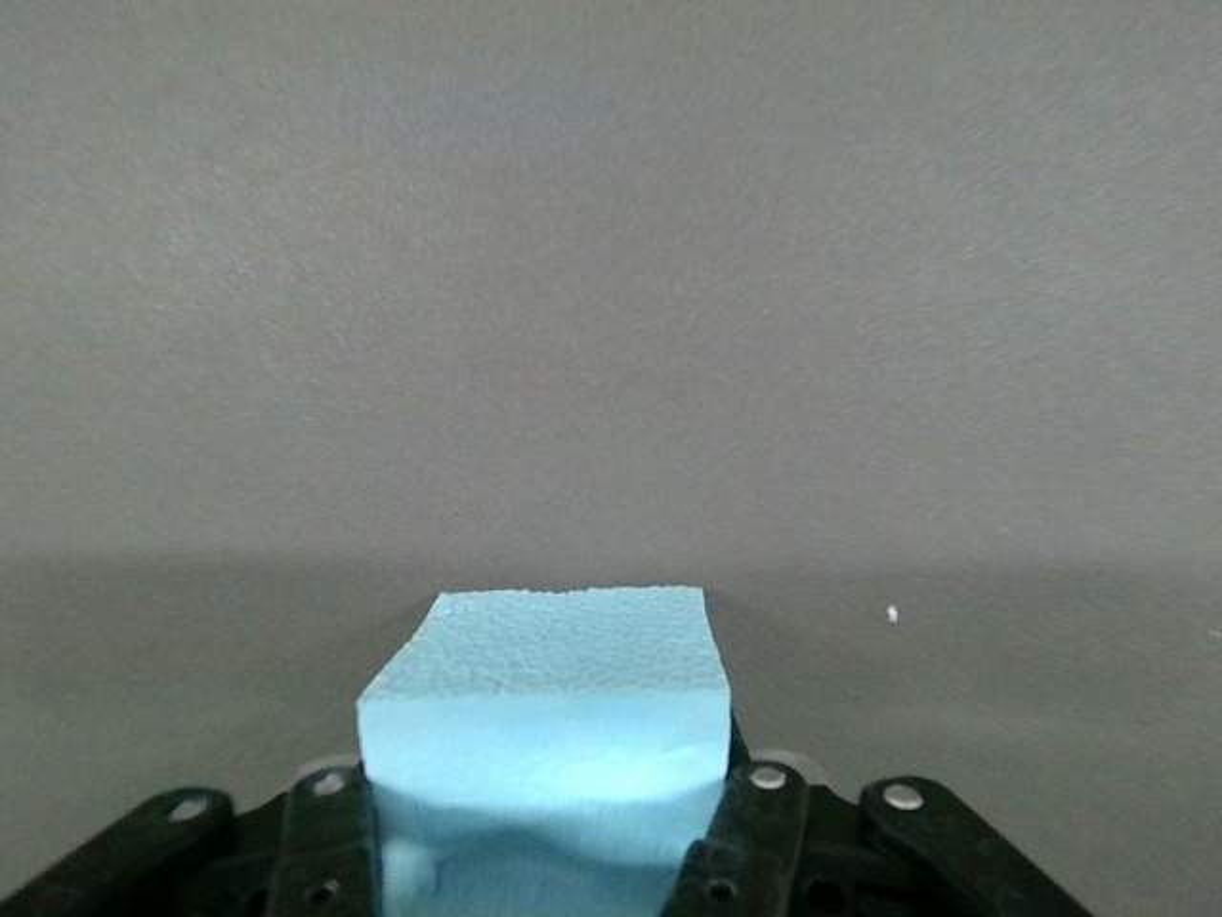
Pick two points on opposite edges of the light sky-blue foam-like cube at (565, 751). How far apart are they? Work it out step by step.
Actual size ≈ 5.4 cm
Opposite edges: (363, 753), (726, 750)
Size in the image = sqrt((726 - 363)^2 + (753 - 750)^2) = 363 px
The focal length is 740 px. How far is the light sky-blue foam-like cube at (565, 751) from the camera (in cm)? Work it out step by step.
Depth = focal length * actual size / size in the image = 740 * 5.4 / 363 = 11.0 cm
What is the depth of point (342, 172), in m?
0.166
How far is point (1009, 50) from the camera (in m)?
0.160
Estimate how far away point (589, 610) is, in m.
0.152
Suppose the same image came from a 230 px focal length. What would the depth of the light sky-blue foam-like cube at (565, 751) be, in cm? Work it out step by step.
Depth = focal length * actual size / size in the image = 230 * 5.4 / 363 = 3.4 cm
